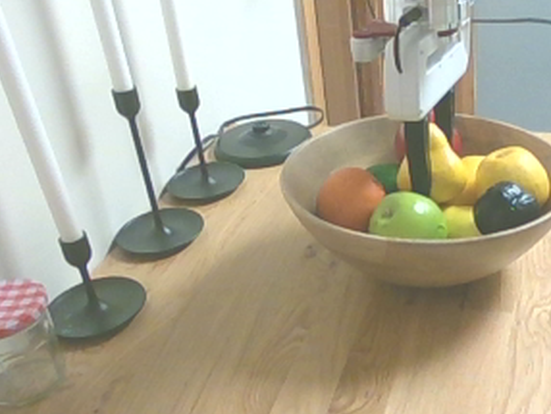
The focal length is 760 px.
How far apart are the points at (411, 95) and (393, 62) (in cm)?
3.4
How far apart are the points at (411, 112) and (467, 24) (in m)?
0.184
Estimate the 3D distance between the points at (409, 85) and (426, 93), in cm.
3.1
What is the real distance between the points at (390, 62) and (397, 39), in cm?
2.6
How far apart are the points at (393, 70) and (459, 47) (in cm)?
15.3
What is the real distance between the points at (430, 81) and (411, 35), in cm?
5.3
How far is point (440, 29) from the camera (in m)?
0.746
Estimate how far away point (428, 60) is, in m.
0.731
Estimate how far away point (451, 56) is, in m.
0.799
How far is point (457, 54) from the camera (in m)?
0.820
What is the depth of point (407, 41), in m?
0.695
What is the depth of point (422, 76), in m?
0.709
